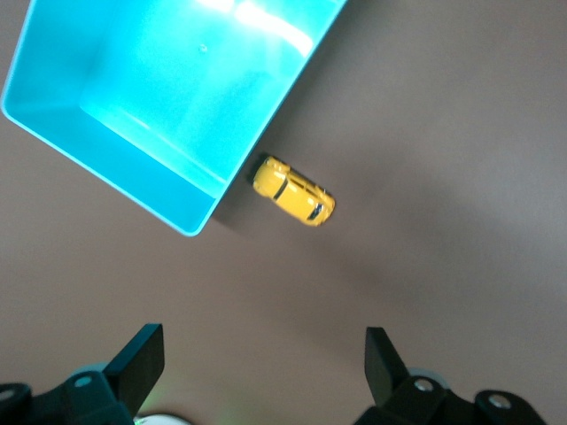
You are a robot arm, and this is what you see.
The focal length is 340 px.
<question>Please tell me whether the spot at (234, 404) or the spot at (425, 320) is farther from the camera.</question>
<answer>The spot at (234, 404).</answer>
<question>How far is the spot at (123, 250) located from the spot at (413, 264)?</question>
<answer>Approximately 415 millimeters.</answer>
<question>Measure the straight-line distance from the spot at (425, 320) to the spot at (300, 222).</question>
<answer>Approximately 228 millimeters.</answer>
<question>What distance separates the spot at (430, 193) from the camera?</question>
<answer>Approximately 426 millimeters.</answer>
